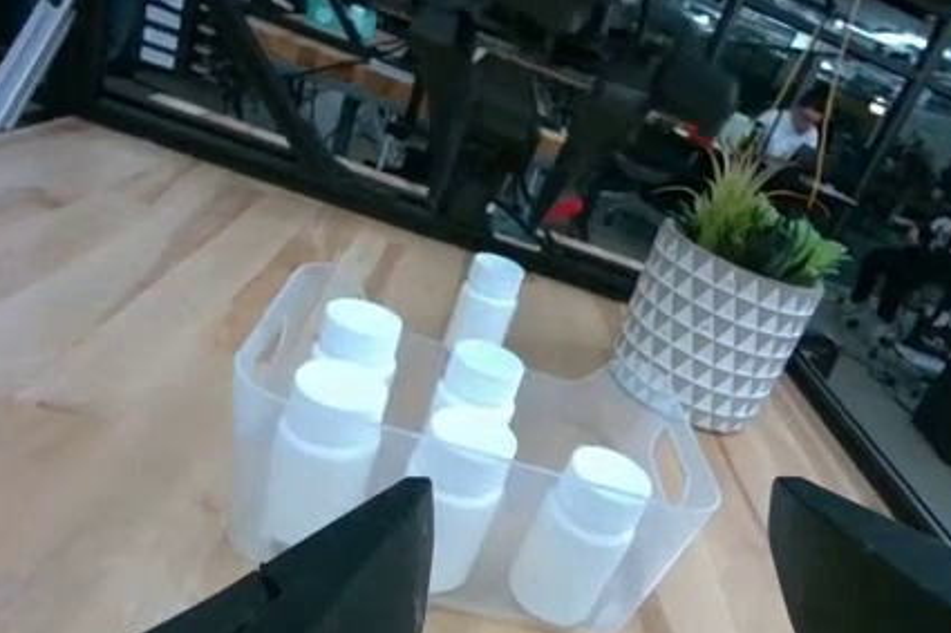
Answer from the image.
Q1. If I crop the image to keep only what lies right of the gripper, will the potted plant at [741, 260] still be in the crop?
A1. Yes

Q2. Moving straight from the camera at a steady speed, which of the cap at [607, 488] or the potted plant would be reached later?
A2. The potted plant

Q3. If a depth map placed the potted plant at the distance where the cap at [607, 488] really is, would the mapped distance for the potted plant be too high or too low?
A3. Too low

